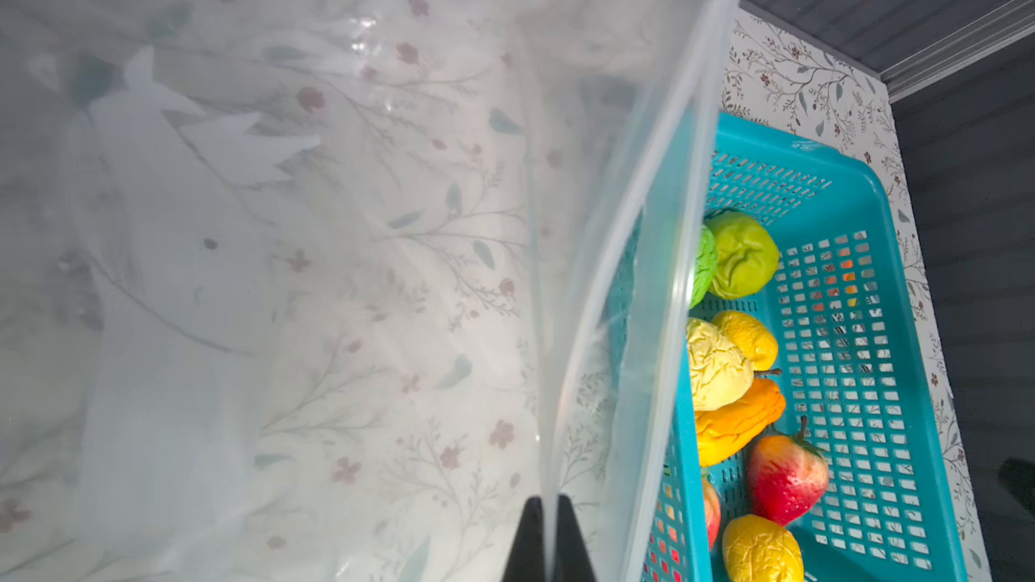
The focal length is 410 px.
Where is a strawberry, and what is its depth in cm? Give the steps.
Location: (785, 466)
Edges: (749, 490), (824, 458)
Apparent size = sqrt((824 - 749)^2 + (490 - 458)^2) = 82 px
Actual size ≈ 6.3 cm
Depth = focal length * actual size / apparent size = 410 * 6.3 / 82 = 31.5 cm
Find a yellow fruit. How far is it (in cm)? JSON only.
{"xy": [761, 550], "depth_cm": 30.1}
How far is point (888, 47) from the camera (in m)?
0.622
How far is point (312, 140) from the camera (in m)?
0.251
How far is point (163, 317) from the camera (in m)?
0.205
